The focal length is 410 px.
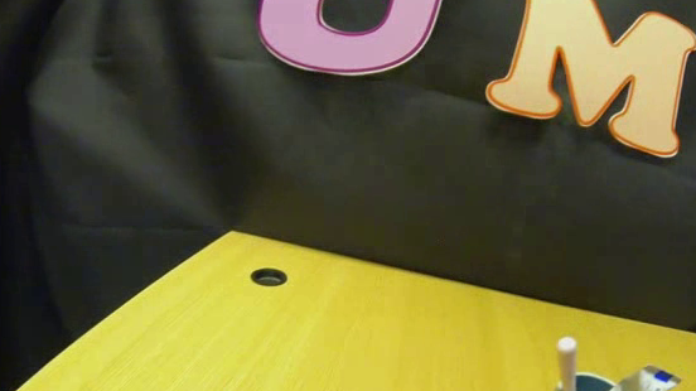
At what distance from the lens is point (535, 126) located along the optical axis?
0.571m

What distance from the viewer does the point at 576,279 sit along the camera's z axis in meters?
0.624

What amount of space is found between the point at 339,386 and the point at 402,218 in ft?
1.134

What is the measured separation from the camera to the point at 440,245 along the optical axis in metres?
0.655

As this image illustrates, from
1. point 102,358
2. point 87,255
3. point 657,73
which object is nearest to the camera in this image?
point 102,358

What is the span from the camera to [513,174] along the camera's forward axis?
1.964 ft

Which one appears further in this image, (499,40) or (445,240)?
(445,240)

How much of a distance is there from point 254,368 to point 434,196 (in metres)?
0.401

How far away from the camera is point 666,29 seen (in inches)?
18.62

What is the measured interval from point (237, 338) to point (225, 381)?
81 millimetres

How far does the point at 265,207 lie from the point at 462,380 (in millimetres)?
449

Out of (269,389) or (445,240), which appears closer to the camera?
(269,389)

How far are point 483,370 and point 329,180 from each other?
40.1 cm

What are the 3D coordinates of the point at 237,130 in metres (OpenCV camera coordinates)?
(-0.183, -0.128, 0.652)

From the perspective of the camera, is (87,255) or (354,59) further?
(87,255)

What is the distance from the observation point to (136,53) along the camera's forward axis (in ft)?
1.950

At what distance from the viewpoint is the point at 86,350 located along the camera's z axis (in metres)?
0.365

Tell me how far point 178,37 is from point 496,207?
622 millimetres

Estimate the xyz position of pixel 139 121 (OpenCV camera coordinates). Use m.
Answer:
(-0.360, -0.164, 0.629)

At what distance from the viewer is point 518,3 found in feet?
1.702

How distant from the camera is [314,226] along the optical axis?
0.686 metres

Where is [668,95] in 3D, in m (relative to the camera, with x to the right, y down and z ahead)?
(0.510, -0.235, 0.504)

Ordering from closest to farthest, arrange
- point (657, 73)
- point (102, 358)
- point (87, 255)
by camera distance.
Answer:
point (102, 358) → point (657, 73) → point (87, 255)
